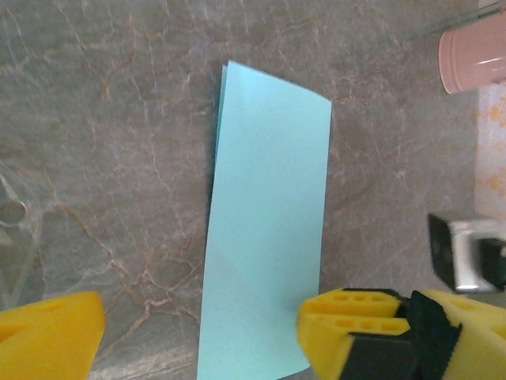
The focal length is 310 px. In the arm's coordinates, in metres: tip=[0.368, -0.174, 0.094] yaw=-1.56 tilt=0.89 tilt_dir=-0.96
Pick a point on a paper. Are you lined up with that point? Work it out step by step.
Paper: pixel (266, 219)
Where the gripper would land if lowered straight down: (137, 264)
Offset right in the picture ≈ 0.084 m
Offset up in the picture ≈ 0.017 m
Picture right, in the arm's axes = (cos(yaw), sin(yaw)) = (cos(-1.56), sin(-1.56)) = (0.011, -1.000)
Picture up, in the arm's axes = (-sin(yaw), cos(yaw)) = (1.000, 0.011)
Move = offset right × picture right + offset up × picture up = 0.084 × (0.011, -1.000) + 0.017 × (1.000, 0.011) = (0.018, -0.084) m
New position = tip + move = (0.368, -0.174) + (0.018, -0.084) = (0.386, -0.258) m
Length of the move = √(0.018² + (-0.084)²) = 0.086 m
Lined up (within 0.02 m)? 0.086 ≥ 0.02, so no
